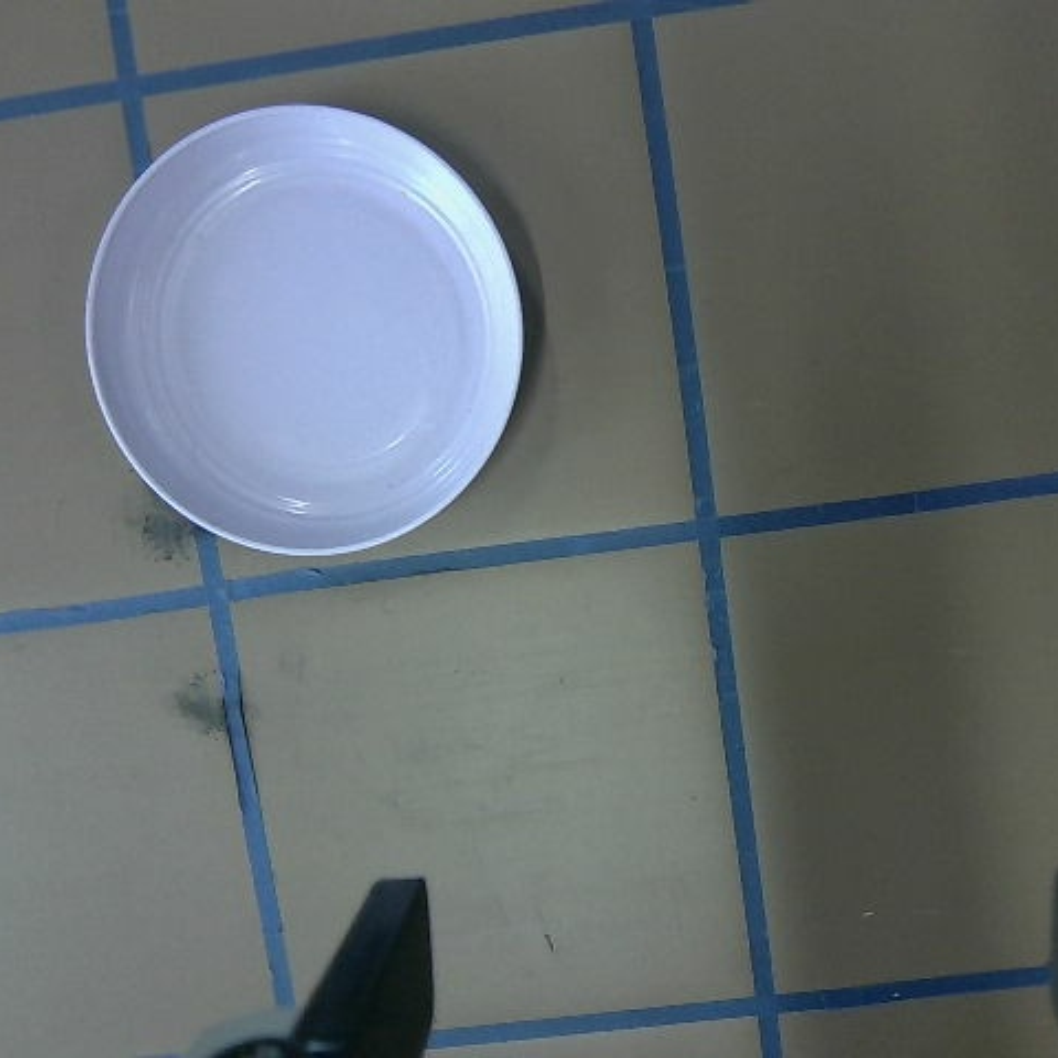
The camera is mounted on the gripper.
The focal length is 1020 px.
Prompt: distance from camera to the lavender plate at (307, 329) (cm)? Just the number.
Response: 47.7

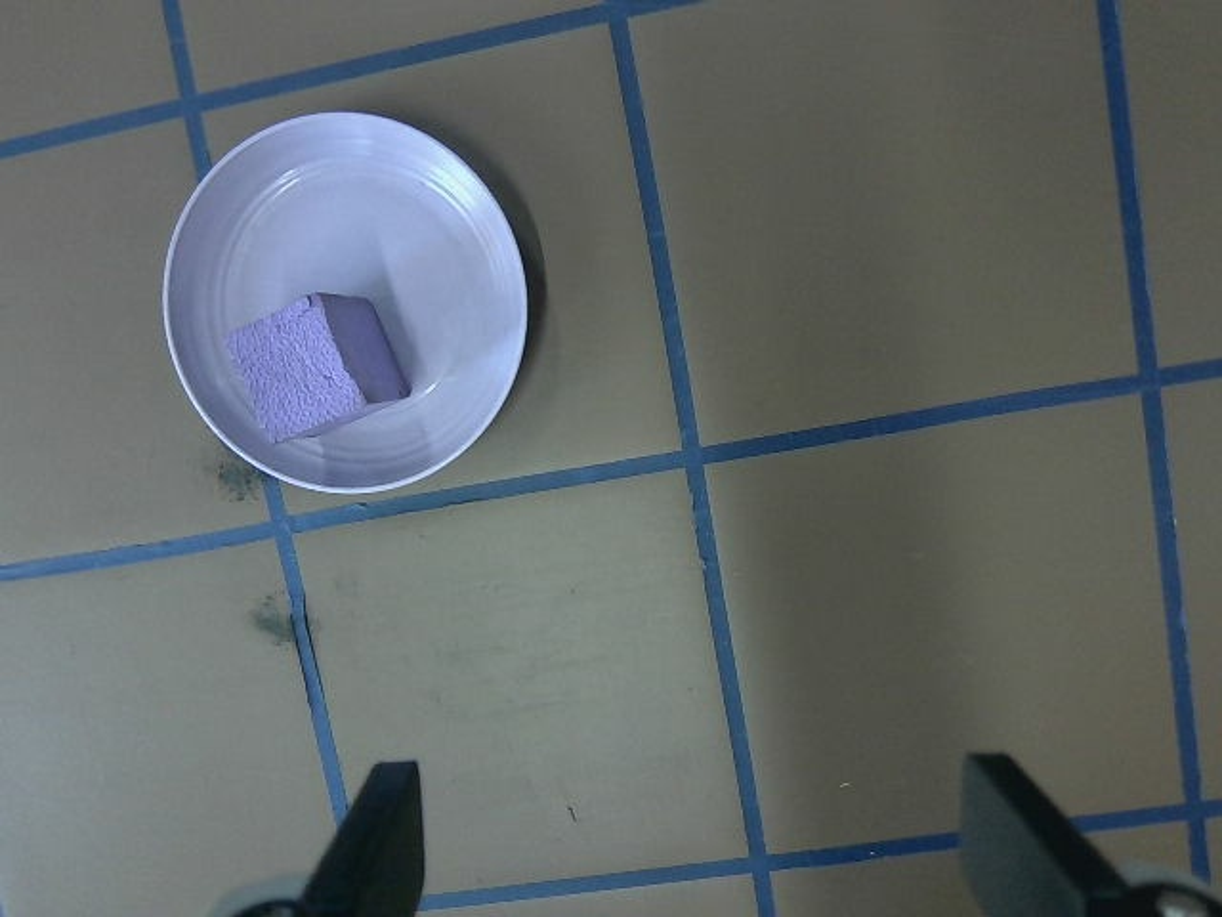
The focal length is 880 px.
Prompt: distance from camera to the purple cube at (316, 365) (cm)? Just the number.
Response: 42.4

